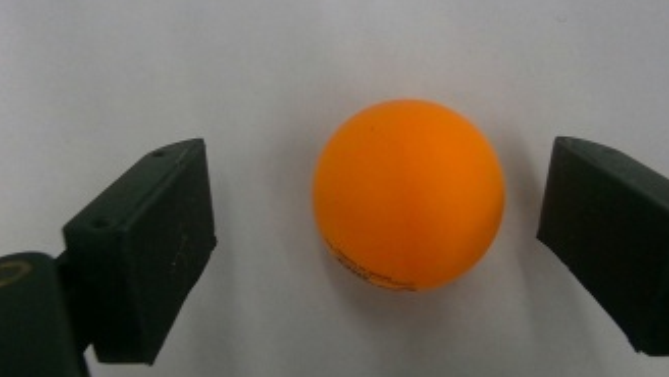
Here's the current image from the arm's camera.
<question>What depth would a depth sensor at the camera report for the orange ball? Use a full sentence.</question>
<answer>In this image, the depth of the orange ball is roughly 0.079 m.</answer>
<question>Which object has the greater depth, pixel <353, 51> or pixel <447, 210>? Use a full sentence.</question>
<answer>Comparing pixel <353, 51> with pixel <447, 210>, the object at greater depth is pixel <353, 51>.</answer>
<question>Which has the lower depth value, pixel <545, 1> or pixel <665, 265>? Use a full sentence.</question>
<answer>Of pixel <545, 1> and pixel <665, 265>, the shallower in depth is pixel <665, 265>.</answer>
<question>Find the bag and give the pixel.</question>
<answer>The camera can't see the bag from here.</answer>
